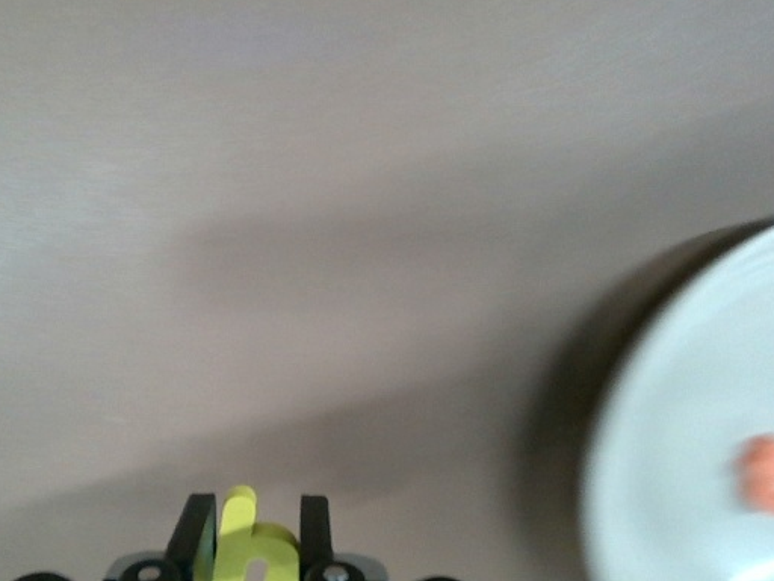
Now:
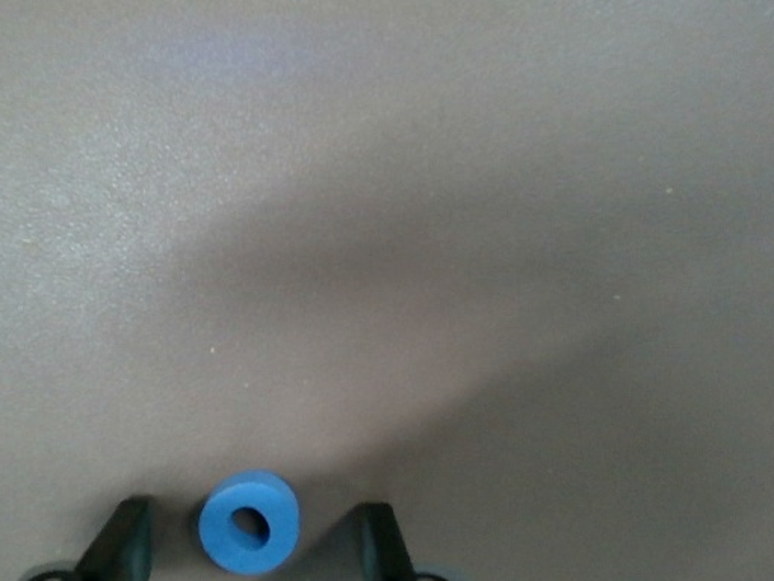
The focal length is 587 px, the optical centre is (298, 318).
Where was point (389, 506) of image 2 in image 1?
on the gripper
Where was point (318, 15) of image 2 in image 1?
[68, 508]
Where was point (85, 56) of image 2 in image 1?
out of view
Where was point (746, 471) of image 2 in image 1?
out of view
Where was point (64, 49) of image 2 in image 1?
out of view
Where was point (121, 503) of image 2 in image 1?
on the gripper
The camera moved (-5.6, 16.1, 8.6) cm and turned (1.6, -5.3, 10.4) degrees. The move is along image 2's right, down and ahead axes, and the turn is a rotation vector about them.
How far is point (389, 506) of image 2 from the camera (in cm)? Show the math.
Match in image 1: it moves with the camera, so can't triangulate
Depth ≈ 15.0 cm
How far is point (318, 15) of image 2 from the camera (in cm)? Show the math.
Match in image 1: (68, 508)
Lens distortion: small
With the camera's turn undone = (68, 508) rotated by (-1.6, 5.3, -10.4) degrees = (165, 554)
Parallax in y = 554 - 15 = 539 px
Pixels from centre = 554 - 318 = 236 px
Depth = (focal length × move down - pixels from centre × move ahead) / parallax = (587 × 16.1 - 236 × 8.6) / 539 = (9450.7 - 2029.6) / 539 = 7421.1 / 539 = 13.8 cm
